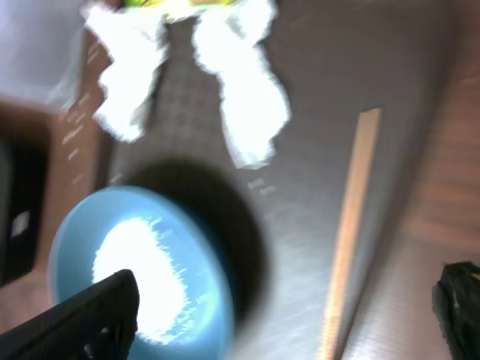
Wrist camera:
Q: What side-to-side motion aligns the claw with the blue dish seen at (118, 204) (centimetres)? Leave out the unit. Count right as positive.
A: -15.7
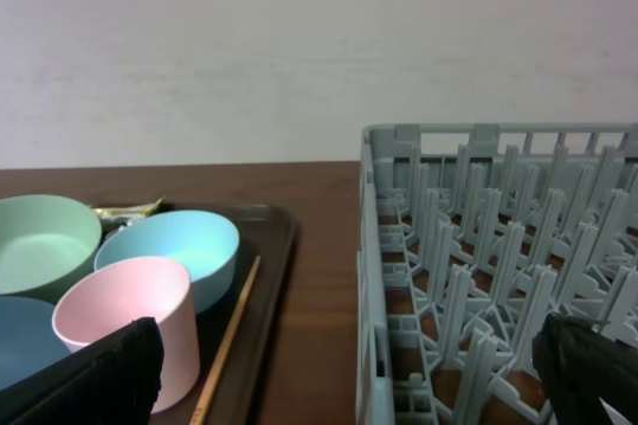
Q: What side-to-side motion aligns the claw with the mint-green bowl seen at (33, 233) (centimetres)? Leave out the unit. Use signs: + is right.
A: -31.3
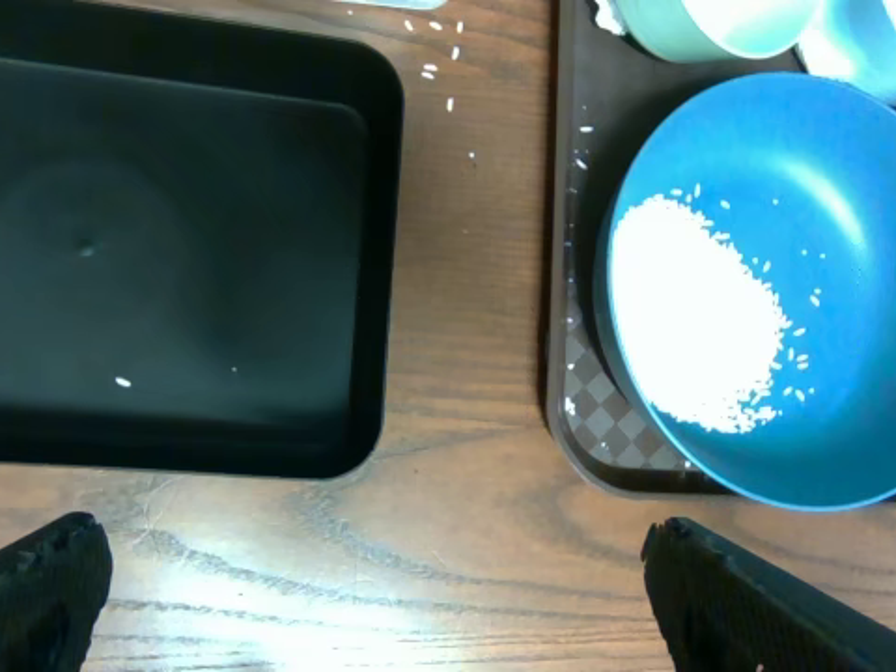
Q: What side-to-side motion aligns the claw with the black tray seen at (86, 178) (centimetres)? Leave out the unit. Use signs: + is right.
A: -12.9
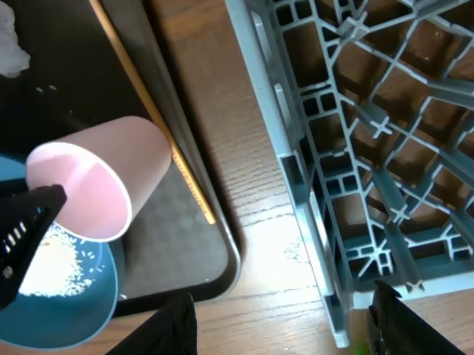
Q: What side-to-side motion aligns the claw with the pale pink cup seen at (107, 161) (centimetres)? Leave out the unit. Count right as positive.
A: -10.8
